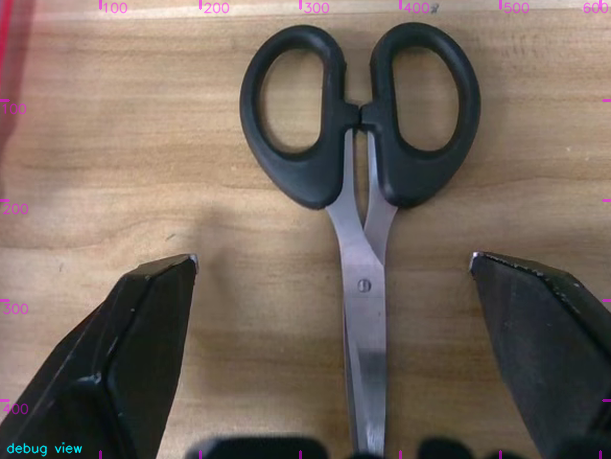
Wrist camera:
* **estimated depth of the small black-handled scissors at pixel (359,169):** 11.4 centimeters
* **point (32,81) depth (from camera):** 12.9 centimeters
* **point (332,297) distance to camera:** 10.9 centimeters
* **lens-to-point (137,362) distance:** 6.9 centimeters
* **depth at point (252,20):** 12.8 centimeters
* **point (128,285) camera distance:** 7.6 centimeters
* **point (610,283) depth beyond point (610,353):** 4.5 centimeters
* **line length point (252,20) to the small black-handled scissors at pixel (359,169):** 6.0 centimeters
